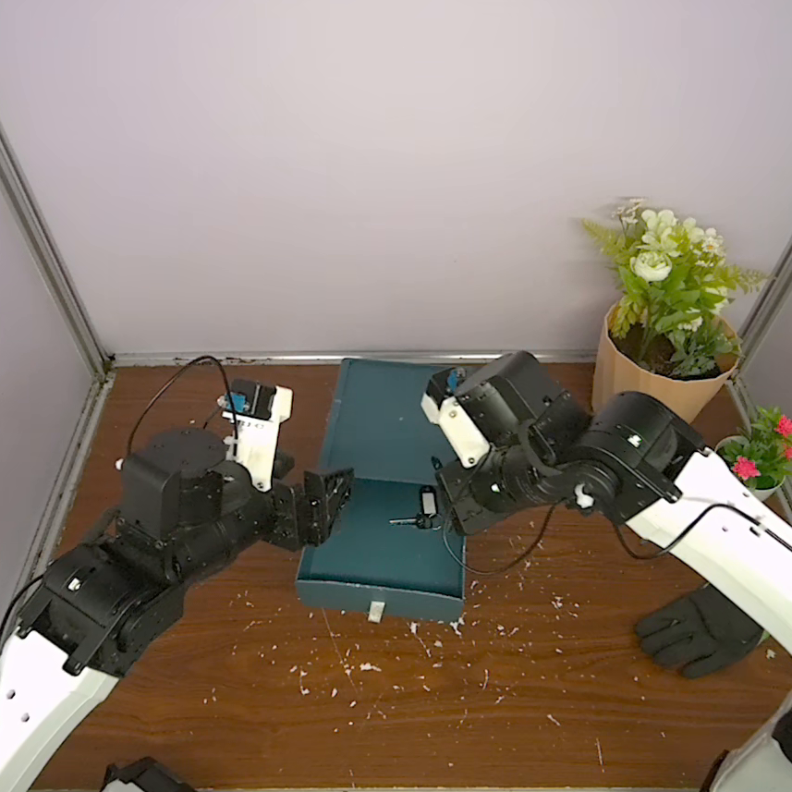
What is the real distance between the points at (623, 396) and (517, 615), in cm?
52.4
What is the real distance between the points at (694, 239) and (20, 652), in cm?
93.3
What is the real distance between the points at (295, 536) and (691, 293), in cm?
65.9
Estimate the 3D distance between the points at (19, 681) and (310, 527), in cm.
24.4
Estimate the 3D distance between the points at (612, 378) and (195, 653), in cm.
72.3
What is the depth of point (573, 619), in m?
0.919
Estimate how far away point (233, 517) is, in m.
0.543
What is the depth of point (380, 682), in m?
0.868
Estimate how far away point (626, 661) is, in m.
0.884
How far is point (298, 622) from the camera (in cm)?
91.9
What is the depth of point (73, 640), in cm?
43.6
